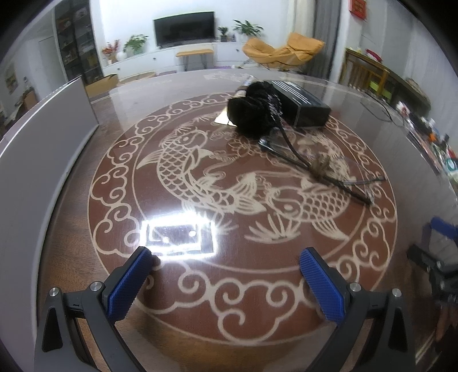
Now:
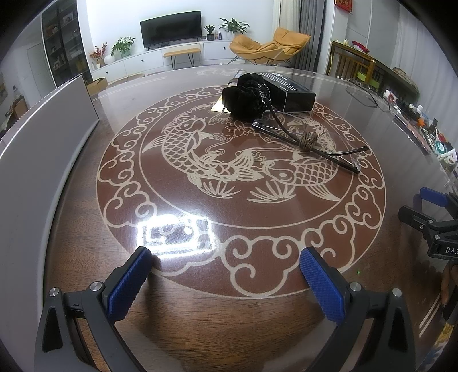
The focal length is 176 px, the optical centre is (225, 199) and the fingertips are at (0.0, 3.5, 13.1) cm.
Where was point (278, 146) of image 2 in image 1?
[286, 170]
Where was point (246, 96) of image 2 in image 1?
[254, 110]
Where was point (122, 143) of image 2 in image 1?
[118, 155]
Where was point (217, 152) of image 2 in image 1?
[216, 176]
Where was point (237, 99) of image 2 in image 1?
[244, 112]
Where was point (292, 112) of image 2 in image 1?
[304, 127]
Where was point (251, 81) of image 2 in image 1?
[261, 91]
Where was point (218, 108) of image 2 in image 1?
[223, 121]
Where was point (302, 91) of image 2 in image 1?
[316, 104]
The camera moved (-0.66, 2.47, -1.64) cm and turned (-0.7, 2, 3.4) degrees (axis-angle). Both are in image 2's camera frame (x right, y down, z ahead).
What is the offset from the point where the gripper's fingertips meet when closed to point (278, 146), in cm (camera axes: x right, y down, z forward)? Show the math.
Same point in image 1: (286, 170)
Lens distortion: too large to triangulate
Estimated depth ≈ 18.0 cm
Right of the camera ≈ 5.8 cm
Down from the camera ≈ -5.8 cm
From the fingertips = (right, down, depth) - fingertips = (5.8, -5.8, 18.0) - (0.0, 3.5, 13.1) = (5.8, -9.3, 4.9) cm
Between the fingers? no
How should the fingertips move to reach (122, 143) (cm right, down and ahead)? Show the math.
Same point in image 1: (118, 155)
Lens distortion: noticeable, but triangulation still works here
Corrected for the turn = (118, 155) rotated by (0.7, -2, -3.4) degrees = (106, 158)
Shift in x = 106 - 122 = -16 px
Pixels from centre = 106 - 225 = -119 px
Depth = (focal length × move right - pixels from centre × move ahead) / shift = (176 × (-0.66) - (-119) × (-1.64)) / (-16) = (-116.16 - 195.16) / (-16) = -311.32 / (-16) = 19.5 cm
Right of the camera ≈ -13.5 cm
Down from the camera ≈ -7.3 cm
From the fingertips = (right, down, depth) - fingertips = (-13.5, -7.3, 19.5) - (0.0, 3.5, 13.1) = (-13.5, -10.8, 6.4) cm
Between the fingers? no
